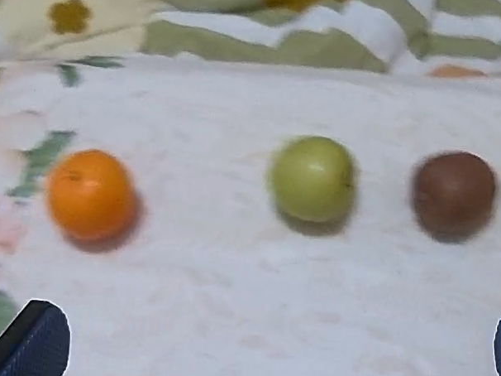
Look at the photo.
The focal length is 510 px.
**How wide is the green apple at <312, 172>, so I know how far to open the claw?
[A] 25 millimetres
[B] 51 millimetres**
B

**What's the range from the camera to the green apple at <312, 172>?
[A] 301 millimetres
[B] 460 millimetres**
A

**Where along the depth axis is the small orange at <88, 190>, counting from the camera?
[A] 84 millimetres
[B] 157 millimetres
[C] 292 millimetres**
C

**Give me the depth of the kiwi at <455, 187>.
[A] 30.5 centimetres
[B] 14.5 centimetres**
A

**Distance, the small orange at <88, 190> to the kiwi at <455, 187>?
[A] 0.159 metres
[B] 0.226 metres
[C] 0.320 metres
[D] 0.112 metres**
B

